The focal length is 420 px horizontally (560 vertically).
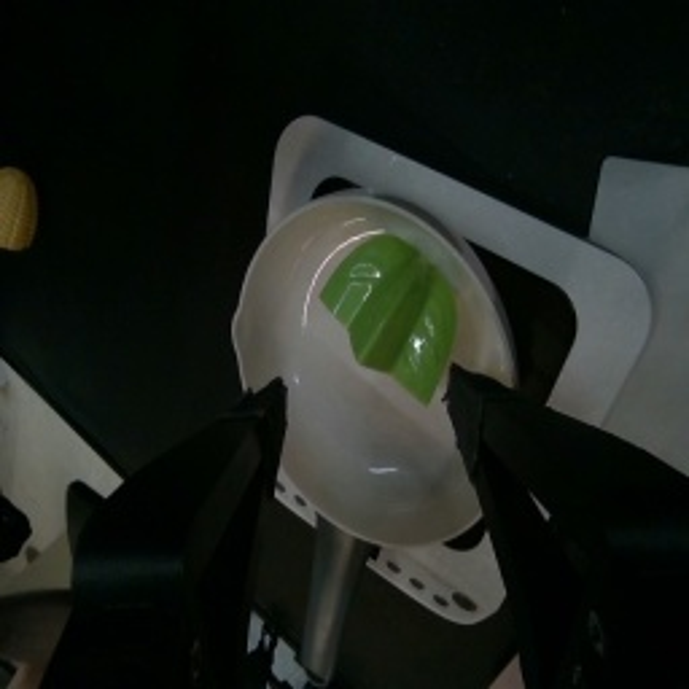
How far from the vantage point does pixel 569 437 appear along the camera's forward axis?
9.2 centimetres

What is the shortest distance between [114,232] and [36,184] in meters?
0.087

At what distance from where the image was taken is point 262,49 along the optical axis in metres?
0.217

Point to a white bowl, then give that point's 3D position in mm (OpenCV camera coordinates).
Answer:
(313,407), at (-16, 24, 208)

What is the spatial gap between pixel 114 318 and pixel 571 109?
0.328 metres

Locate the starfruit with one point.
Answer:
(405,332)

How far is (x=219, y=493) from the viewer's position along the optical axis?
0.085m

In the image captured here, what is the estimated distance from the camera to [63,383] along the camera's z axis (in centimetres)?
40.1

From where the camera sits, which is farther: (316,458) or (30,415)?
(30,415)

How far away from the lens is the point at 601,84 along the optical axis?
161mm

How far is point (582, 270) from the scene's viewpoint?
0.496 ft

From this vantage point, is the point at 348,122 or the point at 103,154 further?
the point at 103,154

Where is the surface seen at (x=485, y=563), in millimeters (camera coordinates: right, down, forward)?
(70, 83, 210)

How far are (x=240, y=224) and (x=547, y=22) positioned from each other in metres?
0.174

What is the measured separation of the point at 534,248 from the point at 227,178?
0.573ft

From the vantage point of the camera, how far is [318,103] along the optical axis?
0.695 feet

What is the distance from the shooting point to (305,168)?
0.632 ft

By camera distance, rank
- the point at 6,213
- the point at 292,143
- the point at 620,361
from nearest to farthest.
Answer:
the point at 620,361
the point at 292,143
the point at 6,213

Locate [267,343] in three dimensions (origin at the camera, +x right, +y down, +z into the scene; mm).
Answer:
(-38, 0, 203)
